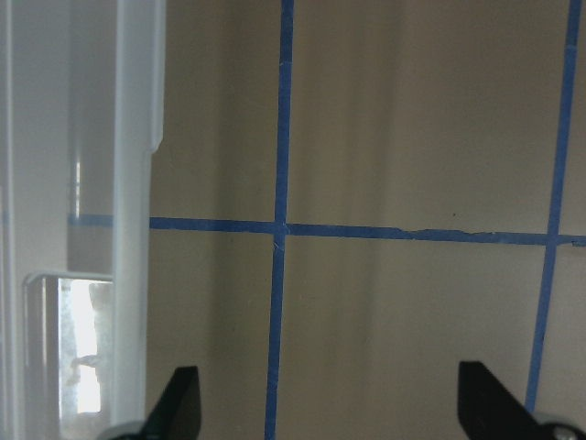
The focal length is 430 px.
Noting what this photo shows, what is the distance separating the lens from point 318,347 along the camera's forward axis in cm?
38.2

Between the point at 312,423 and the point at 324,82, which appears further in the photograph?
the point at 312,423

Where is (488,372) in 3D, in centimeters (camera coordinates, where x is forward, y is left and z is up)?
(13.5, -6.1, -4.8)

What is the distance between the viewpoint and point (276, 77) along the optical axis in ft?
1.141

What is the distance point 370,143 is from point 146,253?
0.212 metres

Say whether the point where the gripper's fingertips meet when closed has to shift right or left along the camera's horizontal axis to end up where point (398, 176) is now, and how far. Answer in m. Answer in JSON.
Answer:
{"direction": "right", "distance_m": 0.076}

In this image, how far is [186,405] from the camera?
129 millimetres

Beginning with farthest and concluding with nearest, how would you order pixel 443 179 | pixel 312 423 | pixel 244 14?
1. pixel 312 423
2. pixel 443 179
3. pixel 244 14

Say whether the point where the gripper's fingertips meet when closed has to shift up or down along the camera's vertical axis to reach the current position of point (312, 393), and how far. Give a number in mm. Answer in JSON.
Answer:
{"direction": "down", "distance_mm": 101}

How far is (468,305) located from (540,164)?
13.7cm

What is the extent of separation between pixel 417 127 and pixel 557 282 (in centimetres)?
18.8

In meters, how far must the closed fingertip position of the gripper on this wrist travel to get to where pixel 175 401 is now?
0.061

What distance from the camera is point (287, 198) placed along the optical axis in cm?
36.2

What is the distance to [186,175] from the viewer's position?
0.357 metres

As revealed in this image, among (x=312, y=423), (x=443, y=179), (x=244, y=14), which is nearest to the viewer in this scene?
(x=244, y=14)

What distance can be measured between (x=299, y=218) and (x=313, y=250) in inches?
1.20

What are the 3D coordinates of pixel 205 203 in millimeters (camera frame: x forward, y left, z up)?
(361, 76, 14)

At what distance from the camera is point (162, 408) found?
0.117 metres

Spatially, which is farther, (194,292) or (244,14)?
(194,292)

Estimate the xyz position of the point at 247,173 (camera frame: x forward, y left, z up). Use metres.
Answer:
(0.358, 0.040, 0.039)

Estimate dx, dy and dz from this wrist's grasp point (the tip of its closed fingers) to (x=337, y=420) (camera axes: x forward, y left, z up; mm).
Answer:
(233, -27, -127)

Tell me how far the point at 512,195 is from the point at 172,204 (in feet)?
0.954

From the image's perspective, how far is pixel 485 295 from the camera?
1.244 feet

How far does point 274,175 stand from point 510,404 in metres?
0.270

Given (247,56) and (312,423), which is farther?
(312,423)

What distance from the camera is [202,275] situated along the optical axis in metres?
0.370

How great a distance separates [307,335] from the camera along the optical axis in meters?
0.380
